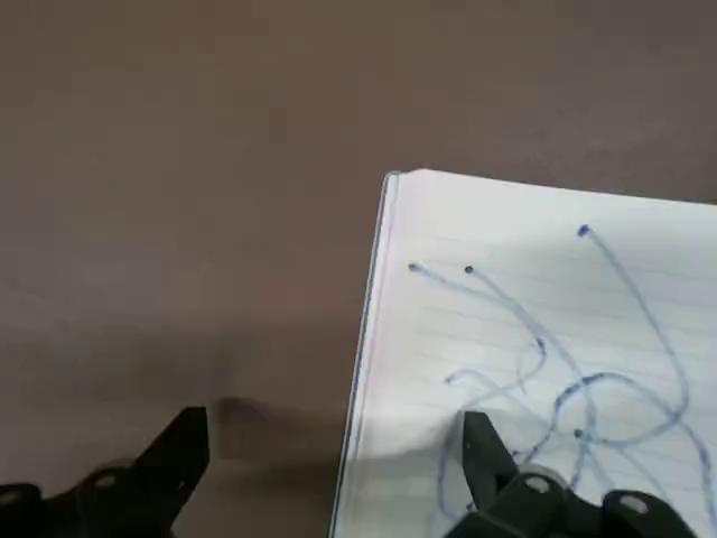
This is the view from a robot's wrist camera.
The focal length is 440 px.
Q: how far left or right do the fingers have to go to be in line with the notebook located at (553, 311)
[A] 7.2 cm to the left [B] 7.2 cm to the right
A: B
